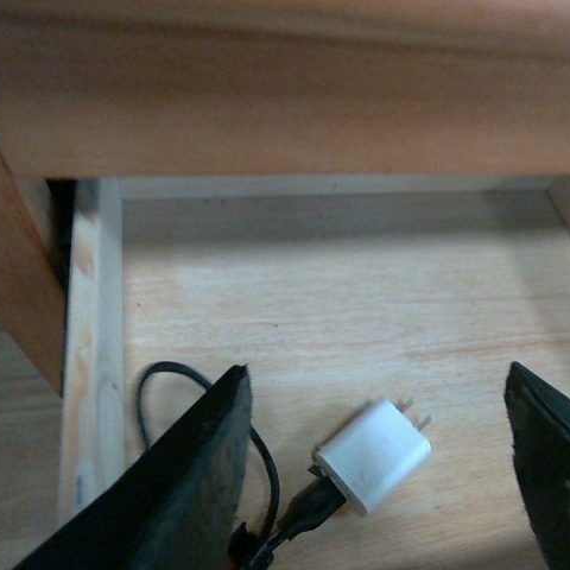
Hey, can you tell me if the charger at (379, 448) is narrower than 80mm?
Yes.
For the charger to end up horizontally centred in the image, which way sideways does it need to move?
left
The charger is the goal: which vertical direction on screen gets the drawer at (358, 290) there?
down
